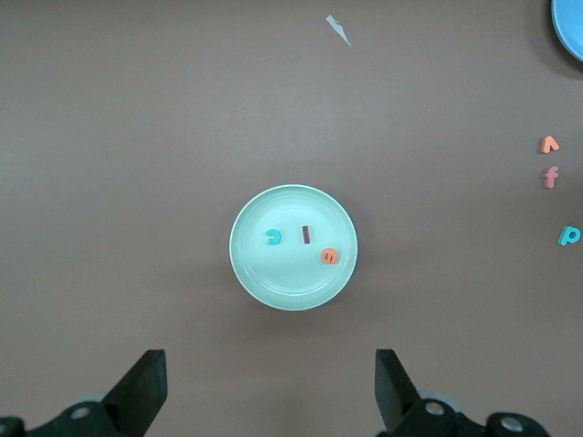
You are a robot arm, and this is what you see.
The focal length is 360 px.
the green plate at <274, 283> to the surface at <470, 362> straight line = 13.9 inches.
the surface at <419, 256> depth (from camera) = 22.3 inches.
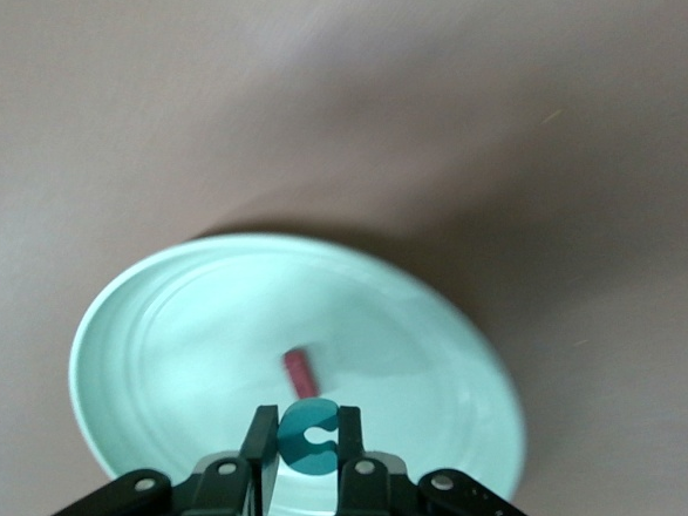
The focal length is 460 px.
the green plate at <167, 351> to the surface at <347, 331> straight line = 3.4 inches.
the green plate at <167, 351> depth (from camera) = 8.1 inches.
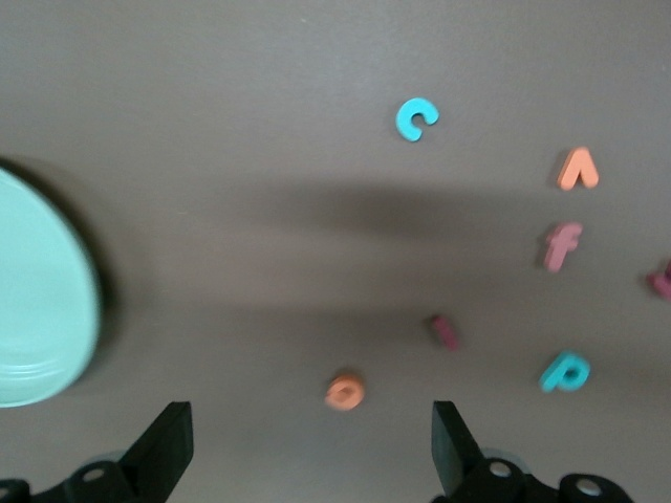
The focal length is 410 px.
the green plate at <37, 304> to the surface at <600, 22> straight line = 16.7 inches.
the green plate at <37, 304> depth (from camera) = 12.0 inches.
